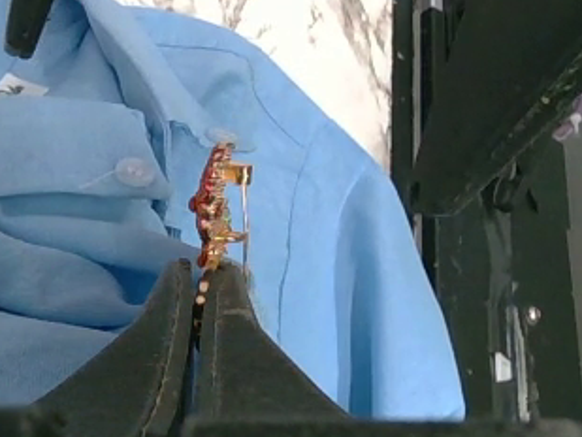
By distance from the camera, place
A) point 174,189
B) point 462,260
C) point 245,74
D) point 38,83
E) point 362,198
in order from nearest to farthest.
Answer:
point 174,189 < point 38,83 < point 245,74 < point 362,198 < point 462,260

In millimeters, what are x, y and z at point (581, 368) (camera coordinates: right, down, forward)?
(178, 92, 472)

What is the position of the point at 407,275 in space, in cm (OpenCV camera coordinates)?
(5.5, 2.7, 35.9)

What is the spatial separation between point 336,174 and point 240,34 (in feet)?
0.276

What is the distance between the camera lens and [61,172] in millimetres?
200

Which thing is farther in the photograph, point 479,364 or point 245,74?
point 479,364

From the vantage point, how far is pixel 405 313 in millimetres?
349

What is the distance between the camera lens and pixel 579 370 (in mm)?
468

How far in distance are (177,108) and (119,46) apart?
3.4 centimetres

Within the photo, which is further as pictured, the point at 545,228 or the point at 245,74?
the point at 545,228

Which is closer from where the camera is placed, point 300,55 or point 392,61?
point 300,55

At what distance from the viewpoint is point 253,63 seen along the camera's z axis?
0.349m

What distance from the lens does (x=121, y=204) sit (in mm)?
205

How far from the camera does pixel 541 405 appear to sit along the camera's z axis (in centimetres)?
43.6

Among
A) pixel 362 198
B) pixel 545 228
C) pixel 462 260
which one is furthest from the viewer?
pixel 545 228

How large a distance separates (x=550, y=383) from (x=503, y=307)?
0.052 m

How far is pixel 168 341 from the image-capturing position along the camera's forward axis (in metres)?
0.100

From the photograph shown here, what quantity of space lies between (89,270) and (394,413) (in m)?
0.188

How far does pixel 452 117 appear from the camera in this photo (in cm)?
14.7

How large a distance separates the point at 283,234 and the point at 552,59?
0.230 metres

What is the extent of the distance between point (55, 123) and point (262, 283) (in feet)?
0.472

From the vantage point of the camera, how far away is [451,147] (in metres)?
0.145

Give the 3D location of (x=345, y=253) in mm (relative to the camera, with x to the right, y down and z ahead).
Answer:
(26, 17, 366)
